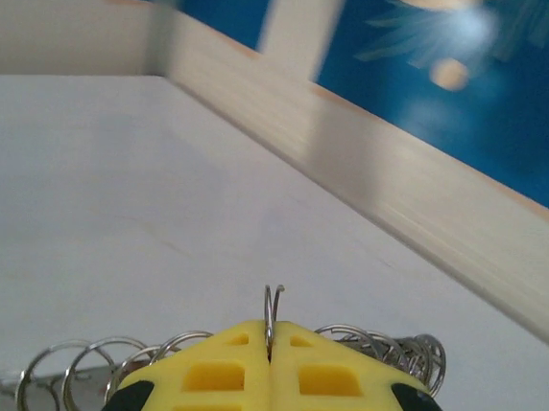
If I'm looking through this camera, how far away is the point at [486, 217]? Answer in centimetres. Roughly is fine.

Approx. 48 cm.

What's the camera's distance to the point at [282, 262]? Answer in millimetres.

Approx. 419 mm.

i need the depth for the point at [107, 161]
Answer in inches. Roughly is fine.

Approx. 19 in.

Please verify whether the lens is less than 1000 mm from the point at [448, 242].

Yes.

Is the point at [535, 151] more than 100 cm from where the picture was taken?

No.

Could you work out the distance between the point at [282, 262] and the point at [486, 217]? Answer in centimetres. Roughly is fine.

Approx. 27 cm.

